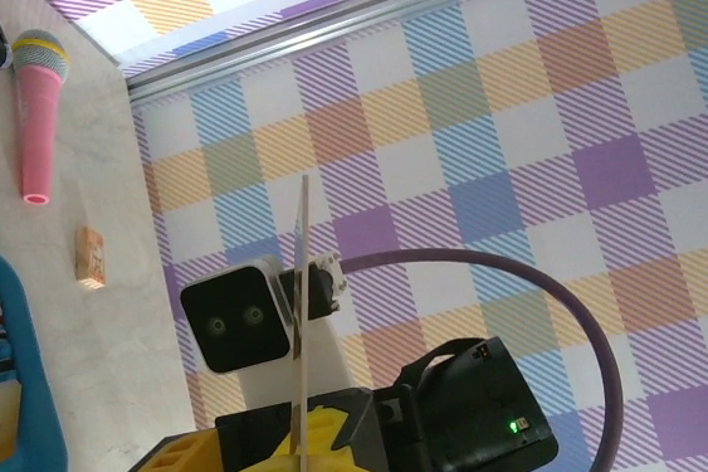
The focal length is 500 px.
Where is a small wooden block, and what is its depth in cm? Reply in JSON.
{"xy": [88, 238], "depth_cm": 52.0}
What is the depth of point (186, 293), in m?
0.208
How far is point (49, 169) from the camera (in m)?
0.464
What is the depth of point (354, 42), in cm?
76.4
